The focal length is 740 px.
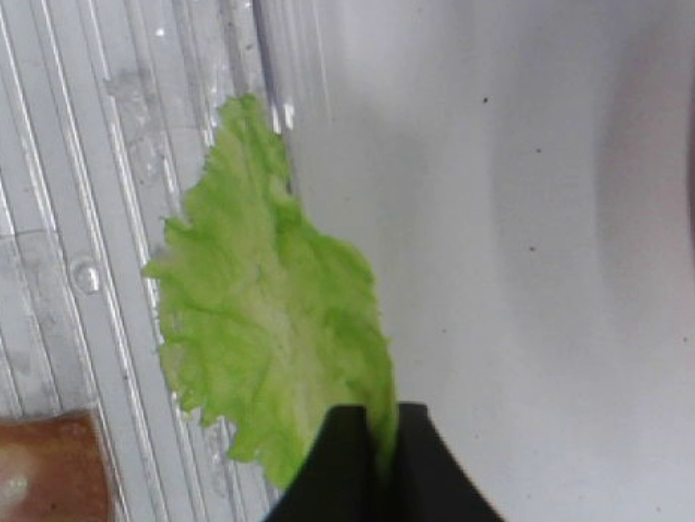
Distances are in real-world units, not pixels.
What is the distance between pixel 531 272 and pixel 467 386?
0.119 ft

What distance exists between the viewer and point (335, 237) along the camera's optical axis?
0.19 m

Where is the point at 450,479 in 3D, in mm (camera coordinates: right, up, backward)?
(13, -27, -92)

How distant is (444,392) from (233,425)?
0.192 ft

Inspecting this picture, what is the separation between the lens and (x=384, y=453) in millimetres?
104

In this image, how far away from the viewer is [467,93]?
0.18 metres

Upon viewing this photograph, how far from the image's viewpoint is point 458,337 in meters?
0.20

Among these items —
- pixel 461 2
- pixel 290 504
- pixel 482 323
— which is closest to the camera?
pixel 290 504

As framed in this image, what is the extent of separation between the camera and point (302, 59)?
180 mm

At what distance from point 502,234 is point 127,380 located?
0.359ft

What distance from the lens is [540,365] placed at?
7.80 inches

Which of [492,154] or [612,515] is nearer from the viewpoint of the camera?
[492,154]

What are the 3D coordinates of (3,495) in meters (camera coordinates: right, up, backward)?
(-0.096, -0.066, -0.211)

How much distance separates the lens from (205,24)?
0.590ft

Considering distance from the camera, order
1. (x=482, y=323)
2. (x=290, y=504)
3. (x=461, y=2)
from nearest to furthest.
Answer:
(x=290, y=504) → (x=461, y=2) → (x=482, y=323)

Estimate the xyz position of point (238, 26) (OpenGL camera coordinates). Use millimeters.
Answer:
(-26, 56, -179)

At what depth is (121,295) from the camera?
0.20m

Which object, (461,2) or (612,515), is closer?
(461,2)

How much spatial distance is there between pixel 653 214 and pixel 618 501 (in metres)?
0.08

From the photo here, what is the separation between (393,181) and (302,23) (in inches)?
1.74

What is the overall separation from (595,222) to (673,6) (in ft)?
0.17

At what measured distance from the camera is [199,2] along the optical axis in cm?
17.8
